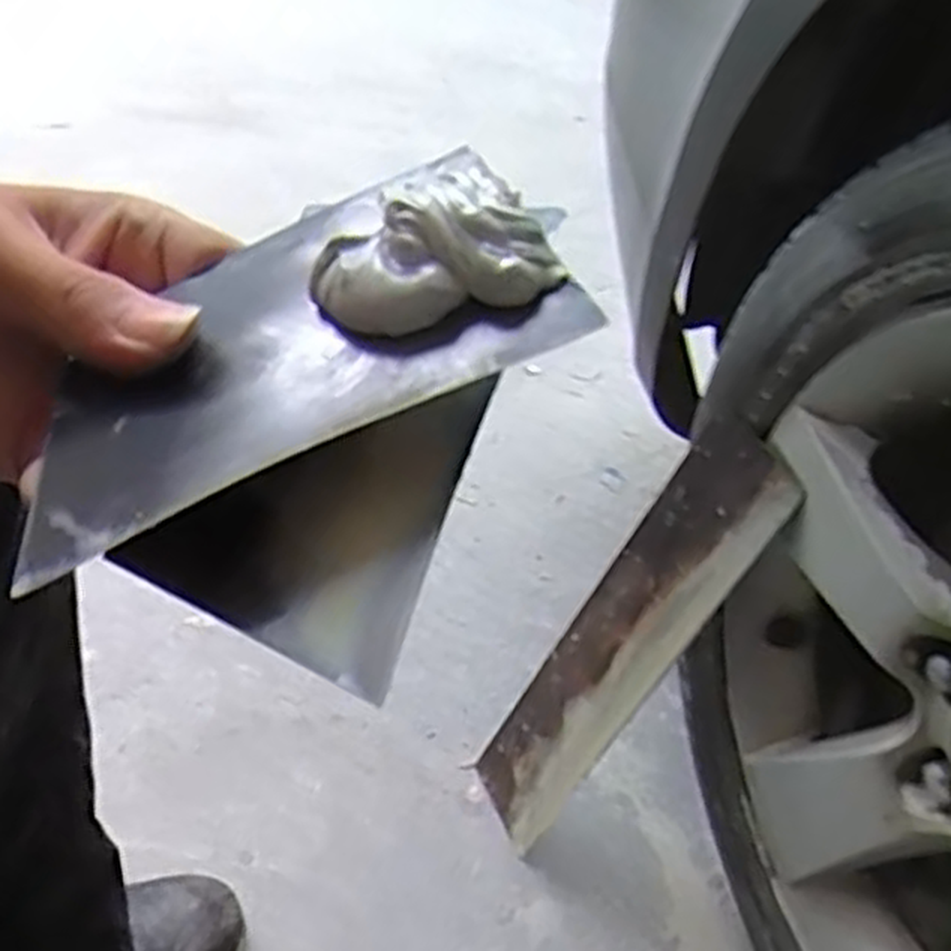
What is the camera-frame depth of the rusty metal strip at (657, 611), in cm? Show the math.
Edge pixels: (767, 446), (492, 801)
Physical size parallel to the image plane ≈ 31.3 cm
Size in the image = √((767 − 492)² + (801 − 446)²) = 449 px
Focal length ≈ 980 px
Distance = focal length × physical size ÷ size in the image = 980 × 31.3 ÷ 449 = 68.3 cm
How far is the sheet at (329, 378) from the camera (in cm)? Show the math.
Edge pixels: (11, 593), (604, 315)
Physical size parallel to the image plane ≈ 14.4 cm
Size in the image = √((604 − 11)² + (593 − 315)²) = 655 px
Distance = focal length × physical size ÷ size in the image = 980 × 14.4 ÷ 655 = 21.5 cm
